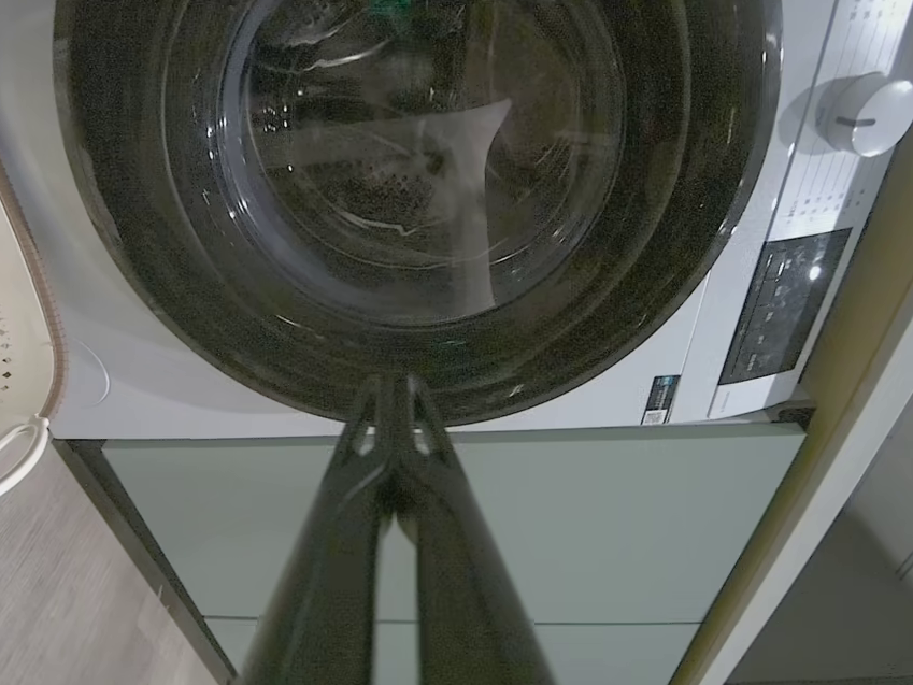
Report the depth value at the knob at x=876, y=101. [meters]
0.331 m
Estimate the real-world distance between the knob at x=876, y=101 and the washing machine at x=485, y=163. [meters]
0.263 m
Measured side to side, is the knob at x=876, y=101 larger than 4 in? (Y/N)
N
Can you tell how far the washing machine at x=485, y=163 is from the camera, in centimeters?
42.6 cm
